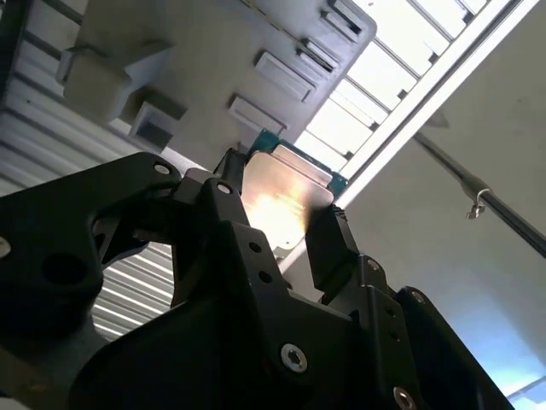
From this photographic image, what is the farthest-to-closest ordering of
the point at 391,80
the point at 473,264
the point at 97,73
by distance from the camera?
the point at 473,264
the point at 391,80
the point at 97,73

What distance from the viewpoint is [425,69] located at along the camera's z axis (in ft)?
1.05

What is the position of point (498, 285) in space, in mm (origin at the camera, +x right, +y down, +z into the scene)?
(1108, 398, 1635)

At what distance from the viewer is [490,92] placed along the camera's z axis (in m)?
1.14

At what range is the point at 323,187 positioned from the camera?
14.4 centimetres

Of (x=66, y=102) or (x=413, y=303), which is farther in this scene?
(x=66, y=102)

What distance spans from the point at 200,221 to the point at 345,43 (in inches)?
10.30

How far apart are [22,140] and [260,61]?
0.26 m

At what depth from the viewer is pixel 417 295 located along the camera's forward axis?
0.361 ft

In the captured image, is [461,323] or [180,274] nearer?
[180,274]

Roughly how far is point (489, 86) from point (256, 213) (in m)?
1.29

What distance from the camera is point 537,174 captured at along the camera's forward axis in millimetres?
1314

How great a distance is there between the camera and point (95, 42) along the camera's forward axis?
297 mm

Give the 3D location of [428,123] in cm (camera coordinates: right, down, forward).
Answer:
(55.8, -28.9, 119.7)

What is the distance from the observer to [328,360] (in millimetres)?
73

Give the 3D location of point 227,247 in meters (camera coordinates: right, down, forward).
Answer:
(-0.011, 0.011, 0.084)

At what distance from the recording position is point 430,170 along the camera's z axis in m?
1.29

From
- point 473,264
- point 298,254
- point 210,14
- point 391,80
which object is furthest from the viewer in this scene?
point 473,264

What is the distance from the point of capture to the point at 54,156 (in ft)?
1.18

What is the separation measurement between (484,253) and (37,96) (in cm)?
171.7

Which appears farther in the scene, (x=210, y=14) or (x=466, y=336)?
(x=466, y=336)

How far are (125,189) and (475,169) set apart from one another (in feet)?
4.82

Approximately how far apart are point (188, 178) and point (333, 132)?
26.2cm
